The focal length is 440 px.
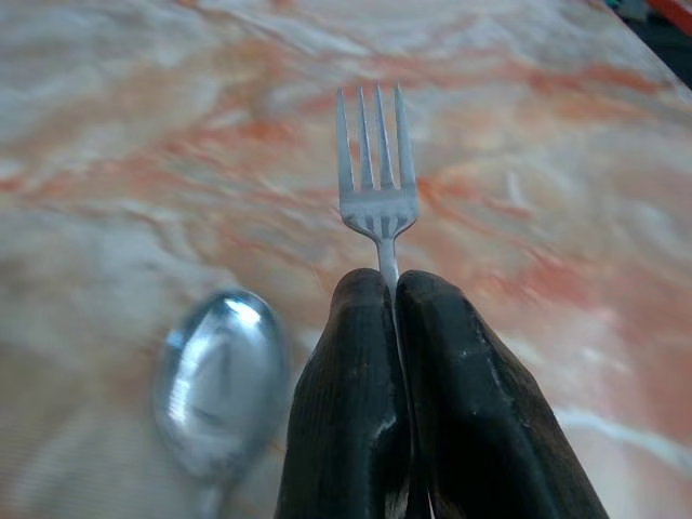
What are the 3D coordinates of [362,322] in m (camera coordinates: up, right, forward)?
(-0.011, 0.002, 0.071)

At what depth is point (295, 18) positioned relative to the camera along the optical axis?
395 mm

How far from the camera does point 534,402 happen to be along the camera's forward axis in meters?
0.062

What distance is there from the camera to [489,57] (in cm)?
36.9

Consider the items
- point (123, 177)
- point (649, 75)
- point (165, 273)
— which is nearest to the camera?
point (165, 273)

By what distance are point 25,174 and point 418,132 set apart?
8.61 inches

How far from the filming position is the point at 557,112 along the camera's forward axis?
308 millimetres

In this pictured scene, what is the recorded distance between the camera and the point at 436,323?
7.1cm

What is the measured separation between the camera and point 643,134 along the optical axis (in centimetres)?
29.6

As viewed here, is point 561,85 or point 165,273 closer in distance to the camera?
point 165,273

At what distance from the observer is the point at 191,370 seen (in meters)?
0.135

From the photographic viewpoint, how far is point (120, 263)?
0.186 meters

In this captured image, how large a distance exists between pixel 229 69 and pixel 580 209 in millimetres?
253

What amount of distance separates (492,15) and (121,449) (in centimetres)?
48.5

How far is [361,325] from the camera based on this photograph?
71 mm

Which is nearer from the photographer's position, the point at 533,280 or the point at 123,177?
the point at 533,280

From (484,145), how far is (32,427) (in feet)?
0.847

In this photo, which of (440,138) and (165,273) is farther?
(440,138)

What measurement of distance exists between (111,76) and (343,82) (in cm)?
16.0

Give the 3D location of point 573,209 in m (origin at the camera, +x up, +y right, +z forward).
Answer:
(0.026, 0.121, 0.234)

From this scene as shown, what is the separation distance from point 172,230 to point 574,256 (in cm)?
19.0

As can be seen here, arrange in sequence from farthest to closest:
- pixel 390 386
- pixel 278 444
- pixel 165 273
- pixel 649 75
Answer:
1. pixel 649 75
2. pixel 165 273
3. pixel 278 444
4. pixel 390 386

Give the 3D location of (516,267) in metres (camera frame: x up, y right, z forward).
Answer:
(-0.005, 0.077, 0.200)
